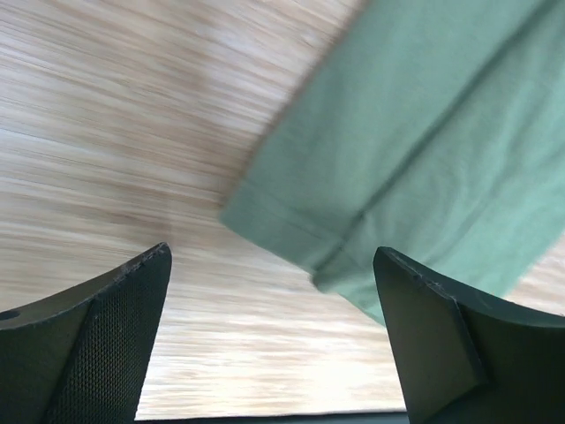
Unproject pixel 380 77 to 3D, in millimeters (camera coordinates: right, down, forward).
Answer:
(44, -61, 155)

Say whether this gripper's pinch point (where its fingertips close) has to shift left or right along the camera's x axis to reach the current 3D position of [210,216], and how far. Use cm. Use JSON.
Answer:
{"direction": "left", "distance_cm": 2.9}

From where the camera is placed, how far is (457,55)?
162 mm

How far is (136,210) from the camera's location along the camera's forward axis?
5.63 inches

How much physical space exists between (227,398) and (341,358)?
7.2 cm

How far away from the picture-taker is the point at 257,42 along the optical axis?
0.134 m

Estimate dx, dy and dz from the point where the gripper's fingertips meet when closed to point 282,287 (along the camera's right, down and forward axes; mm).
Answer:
(3, 20, 30)

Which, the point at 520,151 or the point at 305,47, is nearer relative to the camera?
the point at 305,47

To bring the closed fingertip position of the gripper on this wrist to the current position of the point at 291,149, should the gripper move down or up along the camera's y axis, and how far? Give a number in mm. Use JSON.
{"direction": "up", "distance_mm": 47}

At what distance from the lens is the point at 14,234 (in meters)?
0.132

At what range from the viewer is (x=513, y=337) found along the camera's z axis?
6.5 centimetres

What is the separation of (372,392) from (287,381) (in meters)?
0.070

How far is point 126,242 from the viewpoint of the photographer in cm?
14.7

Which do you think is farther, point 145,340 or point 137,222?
point 137,222

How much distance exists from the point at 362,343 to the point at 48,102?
0.201 metres

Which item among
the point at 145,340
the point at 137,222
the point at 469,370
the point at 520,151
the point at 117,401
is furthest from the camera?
the point at 520,151

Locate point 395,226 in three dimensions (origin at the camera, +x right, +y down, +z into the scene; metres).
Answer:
(0.061, 0.007, 0.188)

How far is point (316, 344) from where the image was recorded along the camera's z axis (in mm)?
202

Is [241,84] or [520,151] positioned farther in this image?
[520,151]

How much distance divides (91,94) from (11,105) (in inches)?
1.01

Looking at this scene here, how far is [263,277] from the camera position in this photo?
6.85 inches

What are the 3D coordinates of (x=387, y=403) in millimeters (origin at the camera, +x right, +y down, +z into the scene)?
(75, 135, 245)

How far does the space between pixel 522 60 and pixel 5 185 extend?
238mm

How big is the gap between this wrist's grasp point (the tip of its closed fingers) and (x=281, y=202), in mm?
27

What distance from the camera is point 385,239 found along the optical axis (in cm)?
19.0

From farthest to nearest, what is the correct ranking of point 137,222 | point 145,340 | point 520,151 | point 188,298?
1. point 520,151
2. point 188,298
3. point 137,222
4. point 145,340

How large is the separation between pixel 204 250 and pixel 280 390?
0.351ft
